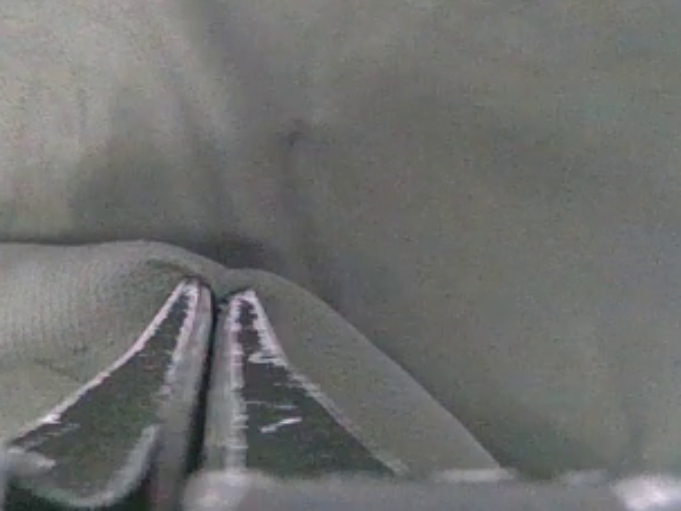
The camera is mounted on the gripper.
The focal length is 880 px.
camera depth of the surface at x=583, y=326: 23.4cm
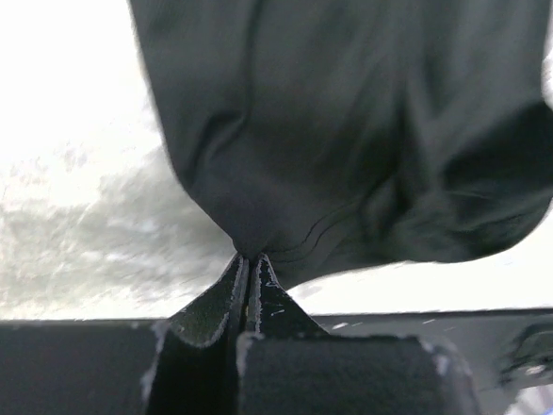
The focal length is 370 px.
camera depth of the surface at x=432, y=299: 26.7cm
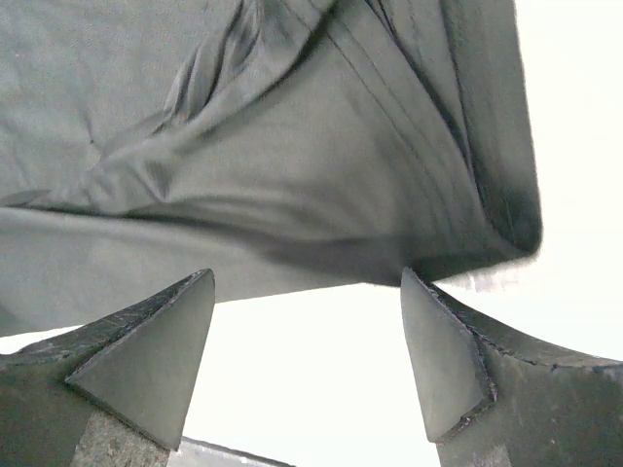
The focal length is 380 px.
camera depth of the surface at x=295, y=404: 21.9cm
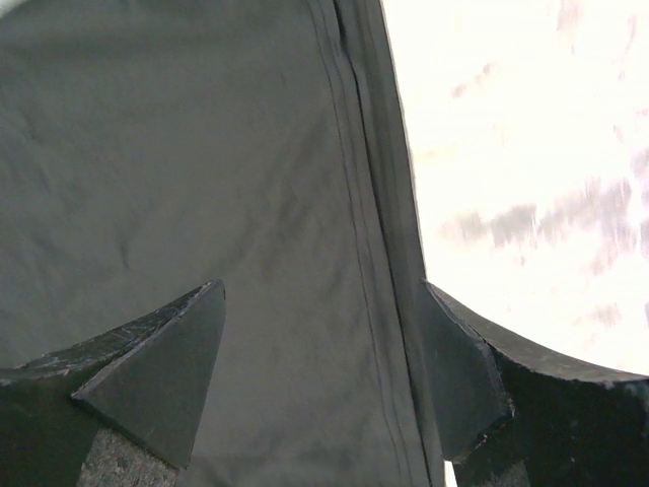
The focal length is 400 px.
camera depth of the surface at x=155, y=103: 25.7cm
